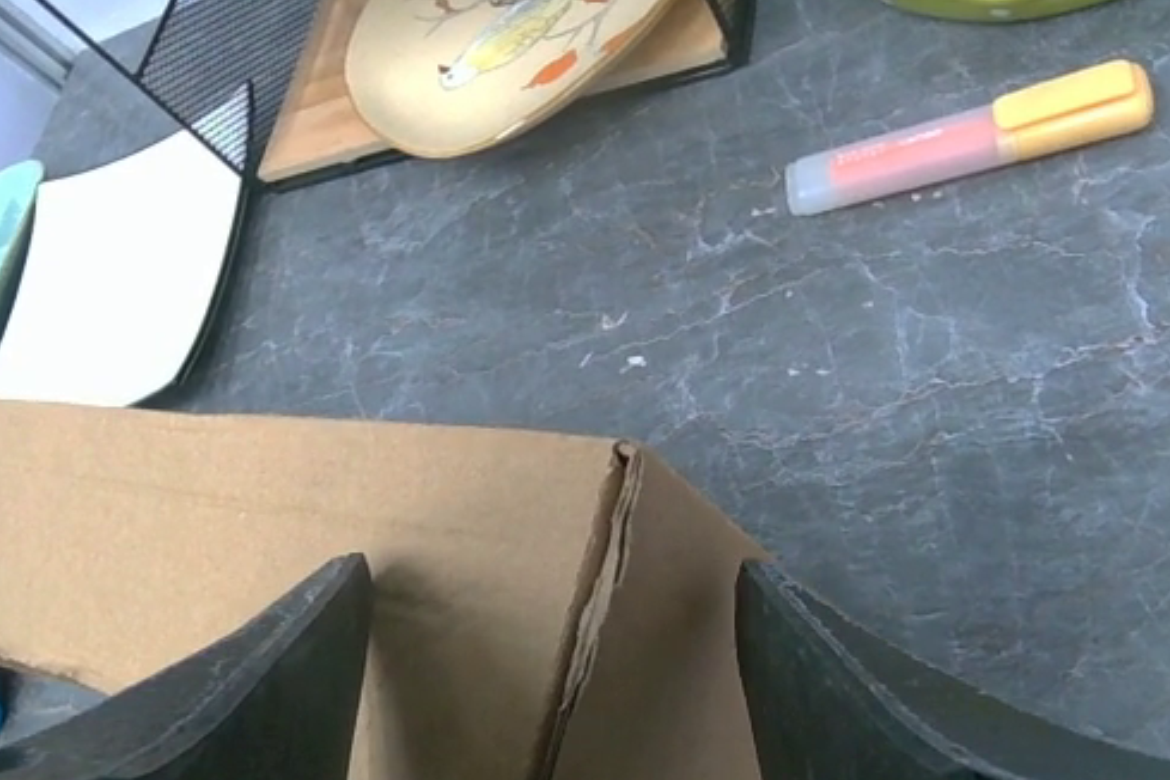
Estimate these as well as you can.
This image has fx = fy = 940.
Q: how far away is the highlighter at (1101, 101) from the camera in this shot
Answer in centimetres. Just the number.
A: 29.2
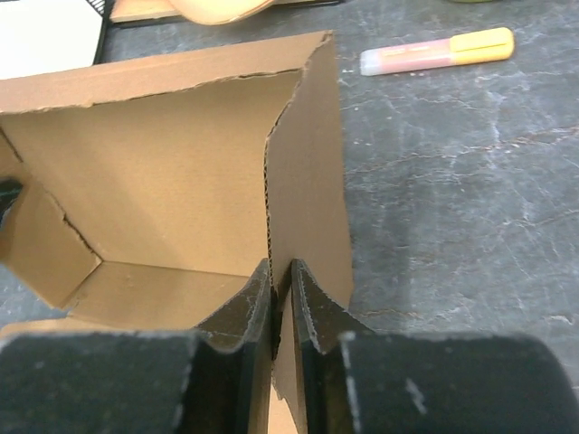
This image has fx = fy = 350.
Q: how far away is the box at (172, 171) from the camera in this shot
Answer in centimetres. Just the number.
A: 23.6
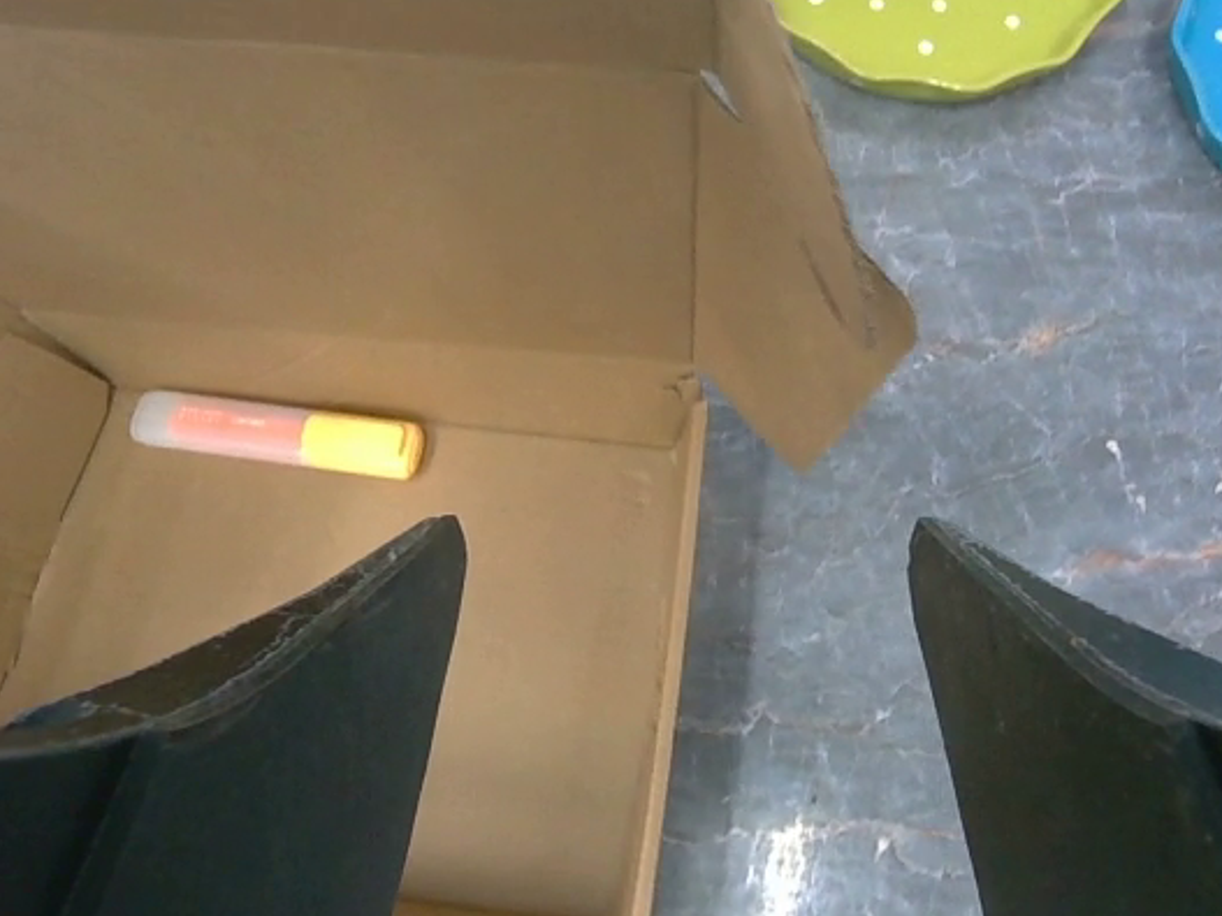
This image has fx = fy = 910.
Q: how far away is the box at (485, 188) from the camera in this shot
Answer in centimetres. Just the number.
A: 22.8
